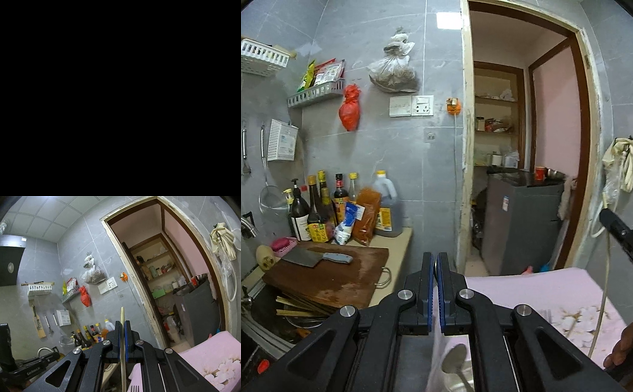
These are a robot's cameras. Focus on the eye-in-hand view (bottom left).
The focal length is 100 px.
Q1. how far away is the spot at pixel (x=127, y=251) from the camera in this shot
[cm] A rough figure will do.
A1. Roughly 154 centimetres

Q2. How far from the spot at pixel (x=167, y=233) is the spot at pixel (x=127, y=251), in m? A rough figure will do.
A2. Roughly 0.93 metres

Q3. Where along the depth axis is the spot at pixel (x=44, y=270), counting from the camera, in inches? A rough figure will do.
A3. Roughly 32 inches

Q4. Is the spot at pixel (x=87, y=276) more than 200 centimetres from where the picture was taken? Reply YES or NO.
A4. NO

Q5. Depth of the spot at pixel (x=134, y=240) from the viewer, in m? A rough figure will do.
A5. Roughly 1.91 metres

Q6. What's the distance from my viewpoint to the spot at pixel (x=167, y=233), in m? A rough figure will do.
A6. Roughly 1.48 metres

